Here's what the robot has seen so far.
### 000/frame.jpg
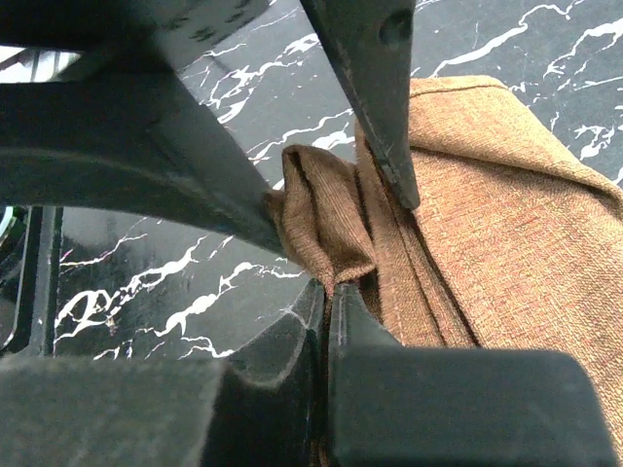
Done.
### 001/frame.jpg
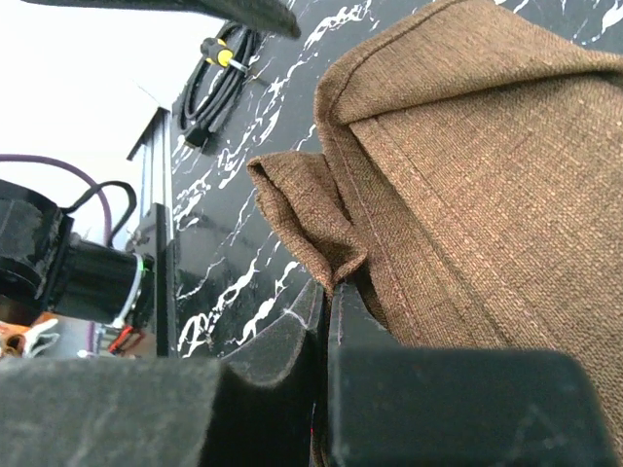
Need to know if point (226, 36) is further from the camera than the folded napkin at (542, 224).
yes
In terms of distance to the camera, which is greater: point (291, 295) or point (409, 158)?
point (291, 295)
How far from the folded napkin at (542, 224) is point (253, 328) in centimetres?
16
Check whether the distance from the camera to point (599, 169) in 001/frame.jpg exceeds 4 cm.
yes
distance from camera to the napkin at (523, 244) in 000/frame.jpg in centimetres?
15
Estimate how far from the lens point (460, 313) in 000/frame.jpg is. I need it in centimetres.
15
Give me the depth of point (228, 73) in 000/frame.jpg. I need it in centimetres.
32
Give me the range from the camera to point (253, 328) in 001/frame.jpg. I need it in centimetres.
23
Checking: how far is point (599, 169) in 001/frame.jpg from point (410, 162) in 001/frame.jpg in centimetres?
6
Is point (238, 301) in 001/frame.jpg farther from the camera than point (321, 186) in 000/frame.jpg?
yes
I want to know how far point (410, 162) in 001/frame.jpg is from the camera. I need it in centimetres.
14
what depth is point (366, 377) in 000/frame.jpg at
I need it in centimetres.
3
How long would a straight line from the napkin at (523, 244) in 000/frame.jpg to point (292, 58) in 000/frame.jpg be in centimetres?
22
